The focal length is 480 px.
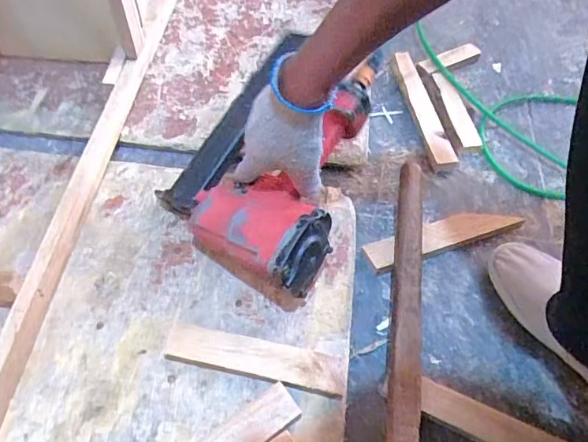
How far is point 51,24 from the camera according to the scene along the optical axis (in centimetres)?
71.7

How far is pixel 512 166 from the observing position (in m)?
0.710

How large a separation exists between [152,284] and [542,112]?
0.651m

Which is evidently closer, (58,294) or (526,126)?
(58,294)

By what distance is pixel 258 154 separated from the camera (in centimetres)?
49.5

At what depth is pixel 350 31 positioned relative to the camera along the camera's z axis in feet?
1.383

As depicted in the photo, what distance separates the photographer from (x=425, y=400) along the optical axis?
495mm

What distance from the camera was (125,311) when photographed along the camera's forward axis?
21.18 inches

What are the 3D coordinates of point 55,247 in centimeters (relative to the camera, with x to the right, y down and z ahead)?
(-26.8, 3.0, 54.4)

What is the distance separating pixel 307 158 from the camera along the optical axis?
19.39 inches

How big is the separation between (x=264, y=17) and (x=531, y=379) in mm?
730

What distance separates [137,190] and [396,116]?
40.9 cm

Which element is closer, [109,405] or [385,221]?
[109,405]

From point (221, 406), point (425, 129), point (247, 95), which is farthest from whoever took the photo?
point (425, 129)

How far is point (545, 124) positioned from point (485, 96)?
0.105 metres

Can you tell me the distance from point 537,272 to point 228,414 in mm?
372

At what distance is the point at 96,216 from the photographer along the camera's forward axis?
617 mm

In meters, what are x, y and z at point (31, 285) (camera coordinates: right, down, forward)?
(-0.275, 0.067, 0.507)

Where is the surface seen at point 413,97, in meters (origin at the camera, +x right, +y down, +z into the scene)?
(0.192, -0.198, 0.779)

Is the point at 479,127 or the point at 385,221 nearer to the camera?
the point at 385,221

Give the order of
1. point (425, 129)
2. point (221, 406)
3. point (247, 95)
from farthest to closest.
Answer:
point (425, 129) → point (247, 95) → point (221, 406)

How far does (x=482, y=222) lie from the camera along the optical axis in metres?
0.629

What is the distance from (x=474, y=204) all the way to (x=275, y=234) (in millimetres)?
313
